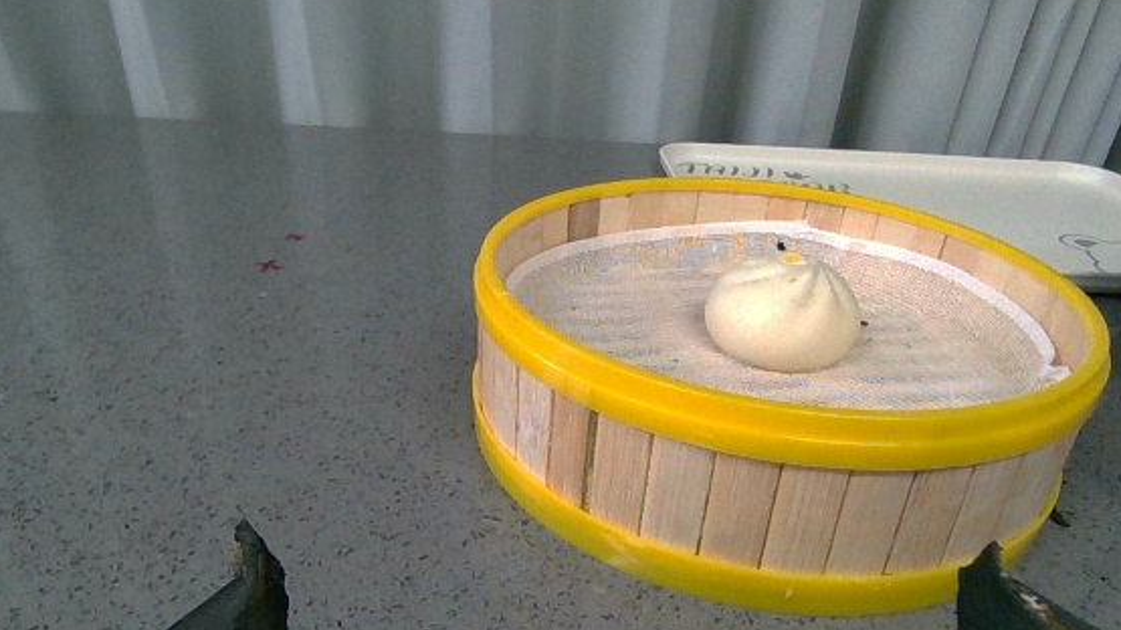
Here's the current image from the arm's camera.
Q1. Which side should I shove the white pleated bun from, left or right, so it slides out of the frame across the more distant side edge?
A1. right

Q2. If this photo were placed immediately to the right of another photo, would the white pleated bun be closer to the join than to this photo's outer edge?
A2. no

